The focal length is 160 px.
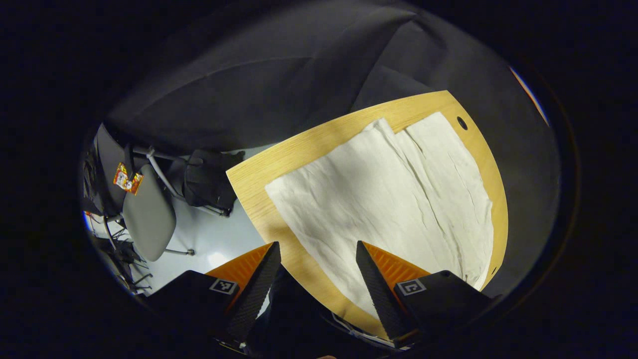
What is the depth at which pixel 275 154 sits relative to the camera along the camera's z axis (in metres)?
0.235

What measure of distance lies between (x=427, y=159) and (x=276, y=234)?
328 mm

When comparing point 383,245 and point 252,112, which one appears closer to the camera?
point 383,245

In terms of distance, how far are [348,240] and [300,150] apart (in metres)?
0.172

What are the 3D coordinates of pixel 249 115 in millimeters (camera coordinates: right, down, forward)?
(-287, -315, 575)

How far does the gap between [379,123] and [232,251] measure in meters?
1.087

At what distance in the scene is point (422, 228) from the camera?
23.7 centimetres

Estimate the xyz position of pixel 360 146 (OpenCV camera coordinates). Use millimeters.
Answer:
(70, -66, 251)

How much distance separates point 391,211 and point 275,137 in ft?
2.579

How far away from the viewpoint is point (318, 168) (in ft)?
0.780

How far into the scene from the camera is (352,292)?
20.2 cm

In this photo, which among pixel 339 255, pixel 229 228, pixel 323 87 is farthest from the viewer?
pixel 229 228

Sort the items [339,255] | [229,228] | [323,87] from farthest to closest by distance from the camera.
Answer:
[229,228] > [323,87] > [339,255]

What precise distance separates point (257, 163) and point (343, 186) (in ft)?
0.449

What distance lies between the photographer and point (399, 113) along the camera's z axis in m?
0.287

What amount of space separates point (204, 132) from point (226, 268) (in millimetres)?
732

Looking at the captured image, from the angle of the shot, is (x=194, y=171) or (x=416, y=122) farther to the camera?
(x=194, y=171)

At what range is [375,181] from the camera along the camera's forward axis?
245 millimetres

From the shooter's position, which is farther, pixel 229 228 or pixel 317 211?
pixel 229 228

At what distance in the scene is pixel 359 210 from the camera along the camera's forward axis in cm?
23.2

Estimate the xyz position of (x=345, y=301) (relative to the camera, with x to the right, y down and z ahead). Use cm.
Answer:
(5.0, 24.5, 20.6)

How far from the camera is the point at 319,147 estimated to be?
247 millimetres

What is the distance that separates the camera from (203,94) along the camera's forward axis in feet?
1.117
